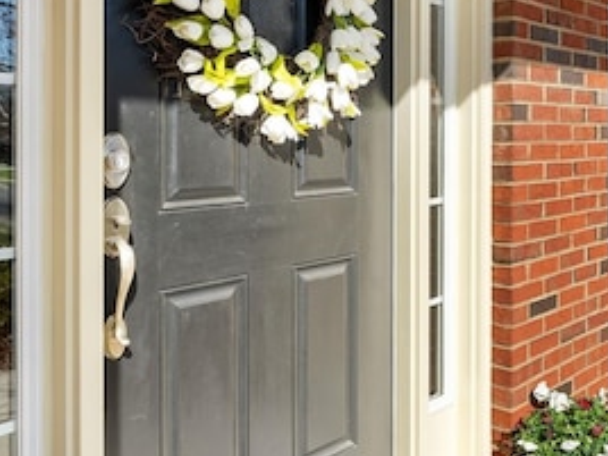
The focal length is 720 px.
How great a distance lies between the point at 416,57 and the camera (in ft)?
6.75

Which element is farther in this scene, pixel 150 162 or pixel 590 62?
pixel 590 62

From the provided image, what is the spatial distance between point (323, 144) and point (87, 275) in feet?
2.36

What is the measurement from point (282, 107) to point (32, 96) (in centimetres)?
54

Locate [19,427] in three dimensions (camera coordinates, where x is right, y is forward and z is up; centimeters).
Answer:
(-52, 156, -37)

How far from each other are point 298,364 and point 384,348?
0.33 meters

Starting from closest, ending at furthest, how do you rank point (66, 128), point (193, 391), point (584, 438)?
point (66, 128) → point (193, 391) → point (584, 438)

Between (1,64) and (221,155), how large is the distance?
492mm

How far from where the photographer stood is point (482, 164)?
7.55ft

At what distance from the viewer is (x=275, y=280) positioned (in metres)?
1.90

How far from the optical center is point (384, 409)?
7.28 ft

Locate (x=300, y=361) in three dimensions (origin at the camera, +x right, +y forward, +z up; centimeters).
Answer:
(0, 198, -35)

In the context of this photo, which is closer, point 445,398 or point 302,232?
point 302,232

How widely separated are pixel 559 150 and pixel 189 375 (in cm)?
148

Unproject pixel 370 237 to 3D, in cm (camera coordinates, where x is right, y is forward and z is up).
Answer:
(20, 212, -2)

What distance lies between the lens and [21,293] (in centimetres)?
152

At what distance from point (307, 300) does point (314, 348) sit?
0.44 ft

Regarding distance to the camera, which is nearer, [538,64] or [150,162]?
[150,162]

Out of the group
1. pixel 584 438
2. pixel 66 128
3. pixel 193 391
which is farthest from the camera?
pixel 584 438

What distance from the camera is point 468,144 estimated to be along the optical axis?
2307mm

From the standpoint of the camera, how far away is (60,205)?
1499mm

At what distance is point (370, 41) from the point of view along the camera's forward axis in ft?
6.16

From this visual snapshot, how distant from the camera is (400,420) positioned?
2231 millimetres
